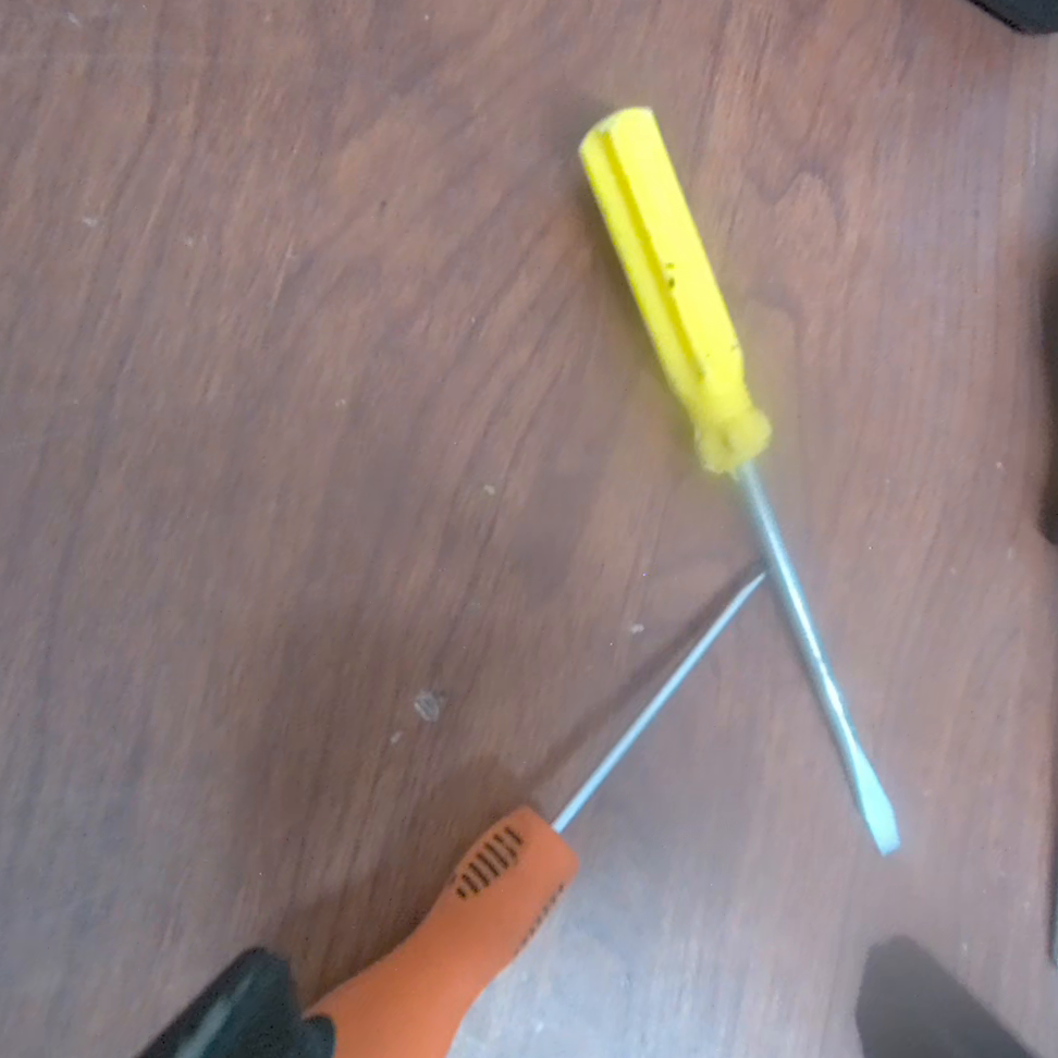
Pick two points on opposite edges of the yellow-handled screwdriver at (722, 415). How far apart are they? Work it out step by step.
True size ≈ 16.3 cm
Opposite edges: (609, 117), (889, 852)
Size in pixels = √((889 − 609)² + (852 − 117)²) = 787 px
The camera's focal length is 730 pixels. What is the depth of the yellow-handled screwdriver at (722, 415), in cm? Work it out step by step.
Depth = focal length × true size ÷ size in pixels = 730 × 16.3 ÷ 787 = 15.1 cm
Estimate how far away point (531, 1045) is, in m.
0.145
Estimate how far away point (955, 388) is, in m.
0.188
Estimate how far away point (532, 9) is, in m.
0.156
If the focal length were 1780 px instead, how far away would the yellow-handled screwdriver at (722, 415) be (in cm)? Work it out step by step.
Depth = focal length × true size ÷ size in pixels = 1780 × 16.3 ÷ 787 = 36.9 cm
